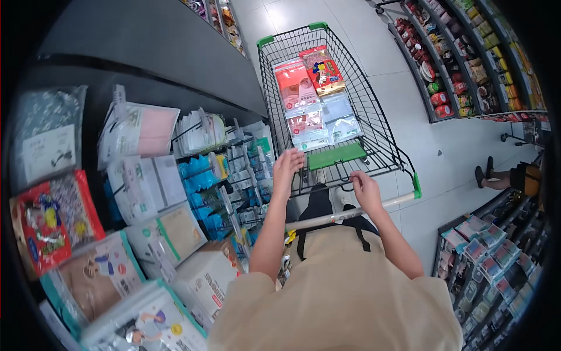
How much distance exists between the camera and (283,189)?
50.2 cm

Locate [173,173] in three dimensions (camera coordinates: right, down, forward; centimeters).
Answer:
(-38.7, -2.5, 55.9)

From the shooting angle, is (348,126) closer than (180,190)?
No

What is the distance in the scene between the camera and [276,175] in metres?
0.52

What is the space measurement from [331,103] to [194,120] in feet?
2.31

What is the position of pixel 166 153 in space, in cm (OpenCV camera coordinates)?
(-44.2, -10.2, 58.3)

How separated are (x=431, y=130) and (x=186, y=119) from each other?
1889 millimetres

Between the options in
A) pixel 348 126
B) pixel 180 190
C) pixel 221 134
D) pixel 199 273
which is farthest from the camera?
pixel 348 126

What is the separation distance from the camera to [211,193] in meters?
0.83

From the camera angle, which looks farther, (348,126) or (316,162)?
(348,126)

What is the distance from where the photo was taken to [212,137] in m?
0.75

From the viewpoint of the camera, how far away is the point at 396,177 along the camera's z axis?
1.34 meters

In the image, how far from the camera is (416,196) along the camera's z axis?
1.589 ft

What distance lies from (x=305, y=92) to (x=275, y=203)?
2.248 ft

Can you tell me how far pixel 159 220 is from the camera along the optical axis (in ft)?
1.56

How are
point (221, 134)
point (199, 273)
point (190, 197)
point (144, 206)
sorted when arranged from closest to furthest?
point (144, 206)
point (199, 273)
point (190, 197)
point (221, 134)

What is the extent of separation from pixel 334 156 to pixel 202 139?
0.60m

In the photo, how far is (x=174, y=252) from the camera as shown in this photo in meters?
0.48

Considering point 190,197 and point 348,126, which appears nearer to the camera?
point 190,197

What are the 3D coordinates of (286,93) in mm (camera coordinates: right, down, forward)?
(26, -484, 918)

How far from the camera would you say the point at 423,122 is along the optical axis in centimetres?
121.4

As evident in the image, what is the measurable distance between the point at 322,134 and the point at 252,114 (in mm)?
470

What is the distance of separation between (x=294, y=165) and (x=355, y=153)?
346 millimetres
